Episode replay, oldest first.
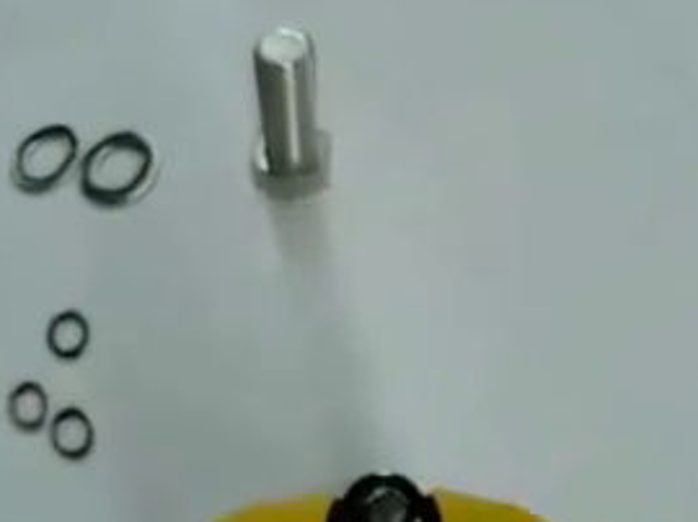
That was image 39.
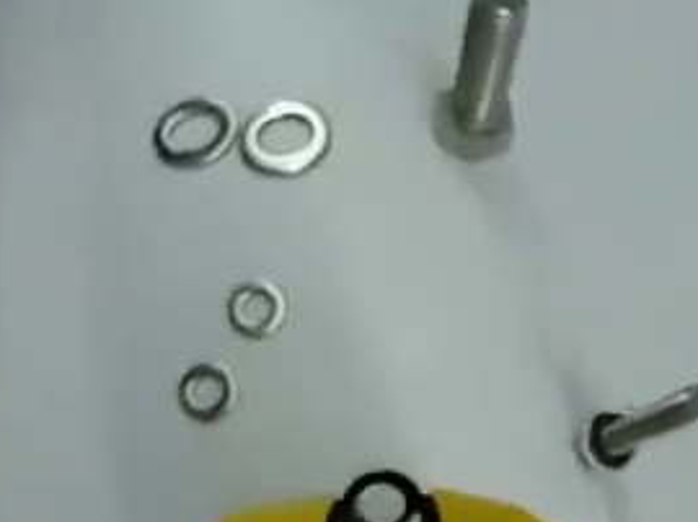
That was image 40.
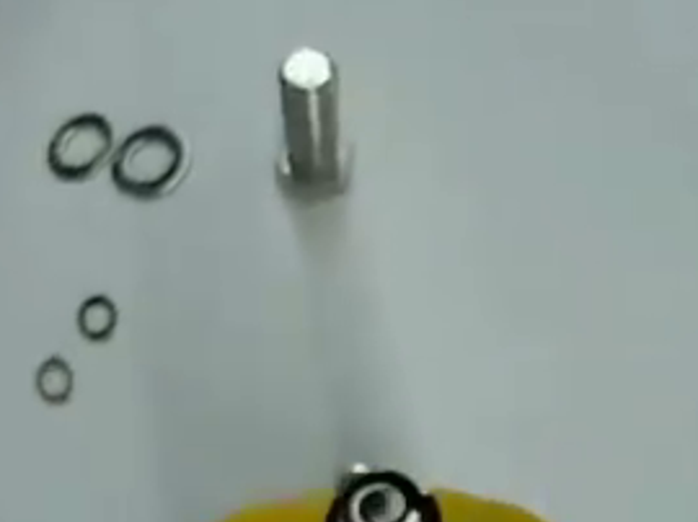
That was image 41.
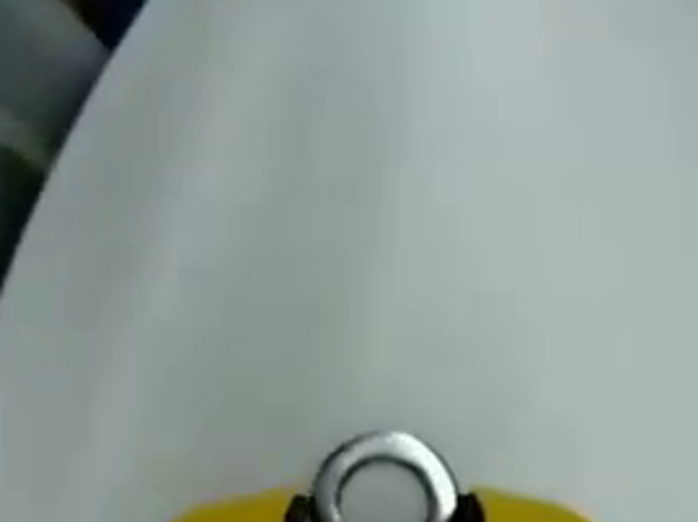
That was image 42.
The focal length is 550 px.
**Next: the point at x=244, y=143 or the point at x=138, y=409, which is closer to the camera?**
the point at x=138, y=409

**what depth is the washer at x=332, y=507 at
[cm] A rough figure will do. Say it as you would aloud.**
twelve centimetres

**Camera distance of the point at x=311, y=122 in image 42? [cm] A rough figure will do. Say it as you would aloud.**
eighteen centimetres

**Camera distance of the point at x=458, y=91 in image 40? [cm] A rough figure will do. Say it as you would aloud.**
nineteen centimetres

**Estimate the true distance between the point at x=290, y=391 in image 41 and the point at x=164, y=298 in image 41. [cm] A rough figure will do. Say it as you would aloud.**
six centimetres

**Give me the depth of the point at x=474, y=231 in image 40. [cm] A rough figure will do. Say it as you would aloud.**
nineteen centimetres

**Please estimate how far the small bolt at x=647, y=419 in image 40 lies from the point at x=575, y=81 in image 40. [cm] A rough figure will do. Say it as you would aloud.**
sixteen centimetres

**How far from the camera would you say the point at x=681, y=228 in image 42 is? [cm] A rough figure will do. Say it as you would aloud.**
fifteen centimetres

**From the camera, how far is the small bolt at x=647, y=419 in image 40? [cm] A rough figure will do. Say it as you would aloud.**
twelve centimetres

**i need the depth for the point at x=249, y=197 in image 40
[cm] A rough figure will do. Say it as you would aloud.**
twenty centimetres

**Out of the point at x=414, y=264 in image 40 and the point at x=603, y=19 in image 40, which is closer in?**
the point at x=414, y=264 in image 40

